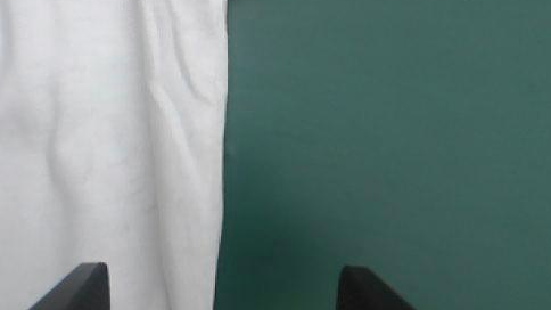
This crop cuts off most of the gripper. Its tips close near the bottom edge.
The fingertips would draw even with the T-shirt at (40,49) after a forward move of 10.5 cm.
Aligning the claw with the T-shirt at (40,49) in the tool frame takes 6.7 cm to the left and 3.7 cm up.
